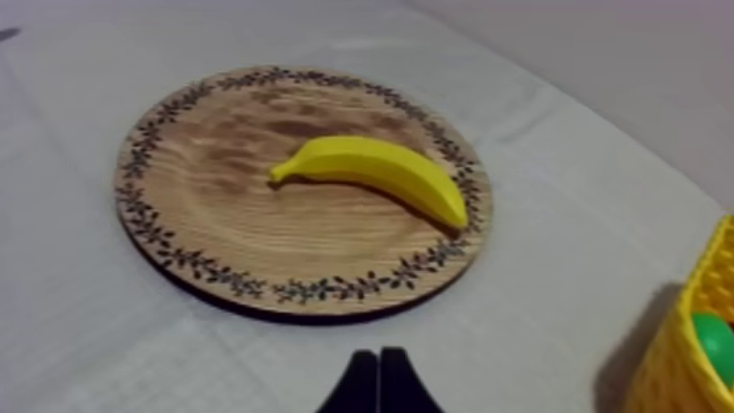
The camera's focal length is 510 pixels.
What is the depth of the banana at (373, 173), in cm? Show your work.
Actual size ≈ 12.6 cm
Edge pixels: (295, 154), (459, 194)
Apparent size = √((459 - 295)² + (194 - 154)²) = 169 px
Distance = focal length × actual size / apparent size = 510 × 12.6 / 169 = 38.0 cm
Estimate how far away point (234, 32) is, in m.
0.536
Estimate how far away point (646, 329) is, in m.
0.372
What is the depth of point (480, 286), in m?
0.361
